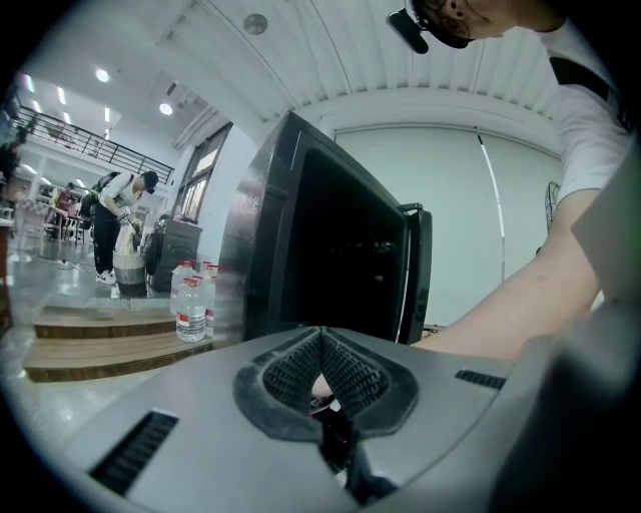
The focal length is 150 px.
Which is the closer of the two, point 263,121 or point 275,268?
point 275,268

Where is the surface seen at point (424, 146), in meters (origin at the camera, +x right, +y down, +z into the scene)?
(1.232, -1.301, 1.382)

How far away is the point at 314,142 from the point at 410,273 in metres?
0.350

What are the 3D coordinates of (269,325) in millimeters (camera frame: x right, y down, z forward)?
(-53, 72, 144)

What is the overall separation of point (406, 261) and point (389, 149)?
1.873 m

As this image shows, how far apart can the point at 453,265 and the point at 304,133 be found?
5.417ft

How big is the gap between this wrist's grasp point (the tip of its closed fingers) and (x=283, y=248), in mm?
87

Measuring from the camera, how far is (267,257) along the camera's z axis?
0.467 ft

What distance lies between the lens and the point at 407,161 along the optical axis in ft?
4.762

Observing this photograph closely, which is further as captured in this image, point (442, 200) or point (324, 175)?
point (442, 200)

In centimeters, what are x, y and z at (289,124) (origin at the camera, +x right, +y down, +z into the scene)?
(-3.8, -15.9, 15.0)

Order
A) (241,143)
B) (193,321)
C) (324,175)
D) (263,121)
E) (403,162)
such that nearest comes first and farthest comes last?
(324,175) → (193,321) → (403,162) → (263,121) → (241,143)

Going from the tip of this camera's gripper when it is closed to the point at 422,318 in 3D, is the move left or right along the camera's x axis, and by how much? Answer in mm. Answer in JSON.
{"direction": "right", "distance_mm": 252}

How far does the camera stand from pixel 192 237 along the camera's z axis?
1.777m

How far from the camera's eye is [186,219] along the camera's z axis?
5.824 feet

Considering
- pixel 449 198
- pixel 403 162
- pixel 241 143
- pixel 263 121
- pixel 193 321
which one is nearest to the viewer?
pixel 193 321

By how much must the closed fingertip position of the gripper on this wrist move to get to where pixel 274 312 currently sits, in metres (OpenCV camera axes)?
(-0.055, 0.004, 0.035)

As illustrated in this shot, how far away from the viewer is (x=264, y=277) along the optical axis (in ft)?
0.461

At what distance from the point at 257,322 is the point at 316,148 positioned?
0.221m

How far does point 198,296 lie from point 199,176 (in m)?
4.800

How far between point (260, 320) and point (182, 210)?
6279mm

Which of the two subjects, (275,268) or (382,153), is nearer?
(275,268)

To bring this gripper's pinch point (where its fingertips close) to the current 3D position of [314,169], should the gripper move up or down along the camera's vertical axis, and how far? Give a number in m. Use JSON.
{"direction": "up", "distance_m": 0.185}

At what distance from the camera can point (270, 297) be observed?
0.144 metres

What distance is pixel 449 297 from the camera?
3.803 feet

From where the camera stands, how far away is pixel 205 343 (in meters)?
1.080

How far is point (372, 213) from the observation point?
33.8 centimetres
